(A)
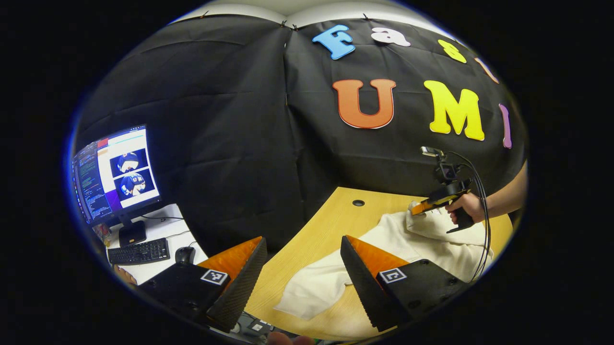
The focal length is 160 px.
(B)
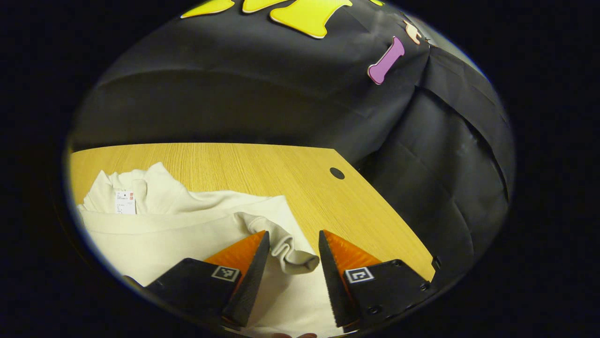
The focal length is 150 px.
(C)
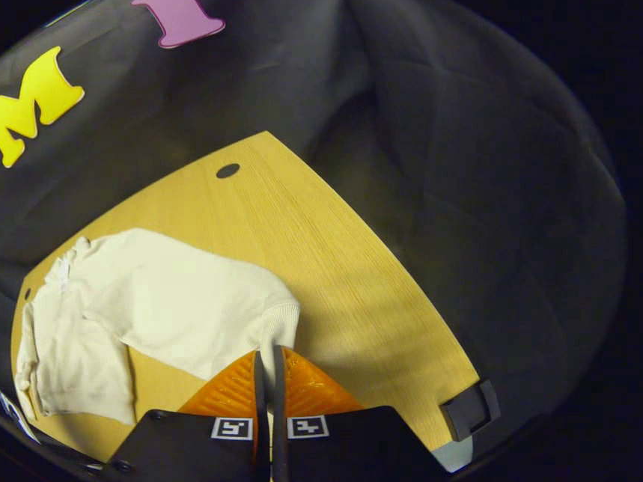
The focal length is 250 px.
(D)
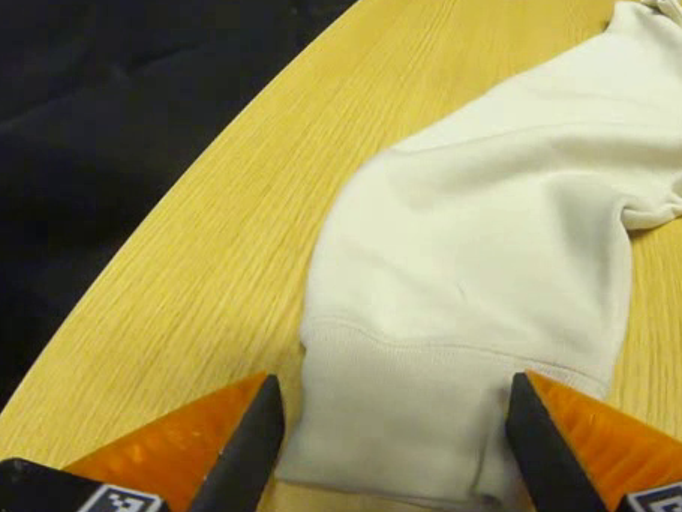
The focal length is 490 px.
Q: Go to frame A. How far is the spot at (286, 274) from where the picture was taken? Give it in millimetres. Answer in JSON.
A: {"result_mm": 290}
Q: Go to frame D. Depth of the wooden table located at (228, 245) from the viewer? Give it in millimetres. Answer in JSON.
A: {"result_mm": 201}
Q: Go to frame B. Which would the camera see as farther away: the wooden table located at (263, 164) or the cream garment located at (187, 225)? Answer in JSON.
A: {"result": "wooden table"}
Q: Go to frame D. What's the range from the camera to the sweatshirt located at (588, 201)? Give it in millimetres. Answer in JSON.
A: {"result_mm": 175}
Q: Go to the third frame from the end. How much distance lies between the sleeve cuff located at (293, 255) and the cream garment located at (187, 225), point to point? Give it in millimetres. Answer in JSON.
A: {"result_mm": 138}
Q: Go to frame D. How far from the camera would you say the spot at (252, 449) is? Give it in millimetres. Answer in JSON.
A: {"result_mm": 120}
